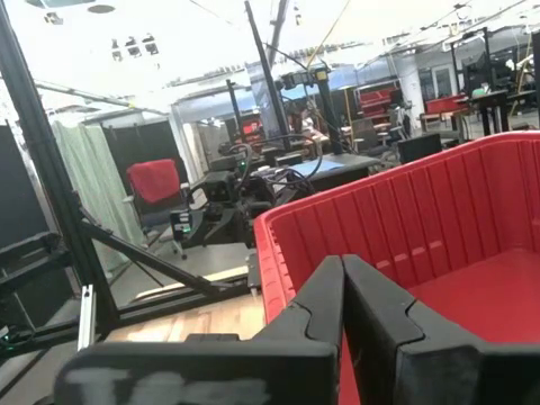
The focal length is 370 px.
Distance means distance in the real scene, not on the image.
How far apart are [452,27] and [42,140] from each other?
6040 mm

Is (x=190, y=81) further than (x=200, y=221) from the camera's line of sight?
Yes

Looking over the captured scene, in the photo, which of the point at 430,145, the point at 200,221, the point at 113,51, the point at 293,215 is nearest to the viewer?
the point at 293,215

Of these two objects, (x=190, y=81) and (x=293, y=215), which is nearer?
(x=293, y=215)

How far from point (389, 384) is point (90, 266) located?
0.82 m

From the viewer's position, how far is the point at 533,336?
16.08 inches

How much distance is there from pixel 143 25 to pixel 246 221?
5.11 m

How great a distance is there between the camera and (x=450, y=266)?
1.959 feet

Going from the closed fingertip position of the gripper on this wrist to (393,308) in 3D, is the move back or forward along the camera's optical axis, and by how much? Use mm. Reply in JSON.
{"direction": "back", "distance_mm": 39}

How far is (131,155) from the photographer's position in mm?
5101

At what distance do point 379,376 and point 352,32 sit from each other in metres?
5.72

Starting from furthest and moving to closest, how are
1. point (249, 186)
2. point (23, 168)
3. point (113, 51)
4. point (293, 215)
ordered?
point (113, 51), point (23, 168), point (249, 186), point (293, 215)

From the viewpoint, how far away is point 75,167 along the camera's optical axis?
4280 mm

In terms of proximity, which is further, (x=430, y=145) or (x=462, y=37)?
(x=462, y=37)

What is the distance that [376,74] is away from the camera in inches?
212.59

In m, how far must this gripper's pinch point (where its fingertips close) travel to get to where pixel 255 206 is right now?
0.53

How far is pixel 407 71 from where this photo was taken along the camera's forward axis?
5.40 meters

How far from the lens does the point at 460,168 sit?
57.7 cm

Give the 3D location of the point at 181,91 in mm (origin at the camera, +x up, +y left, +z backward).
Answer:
(1536, 1208, -5201)

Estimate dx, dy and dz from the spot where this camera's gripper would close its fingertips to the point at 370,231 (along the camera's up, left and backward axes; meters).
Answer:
(-0.027, -0.141, -0.467)

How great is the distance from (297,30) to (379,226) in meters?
4.96

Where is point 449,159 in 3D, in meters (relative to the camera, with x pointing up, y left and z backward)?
(0.071, -0.296, -0.573)

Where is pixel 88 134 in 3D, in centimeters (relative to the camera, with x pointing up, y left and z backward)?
(82.9, 219.7, -466.8)

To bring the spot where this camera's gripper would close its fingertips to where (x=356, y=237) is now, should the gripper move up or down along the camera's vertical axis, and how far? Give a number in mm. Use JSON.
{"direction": "down", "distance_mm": 38}

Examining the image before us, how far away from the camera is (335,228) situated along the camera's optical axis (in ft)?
1.86

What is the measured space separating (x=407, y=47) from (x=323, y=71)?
14.053 ft

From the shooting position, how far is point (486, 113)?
4.67 meters
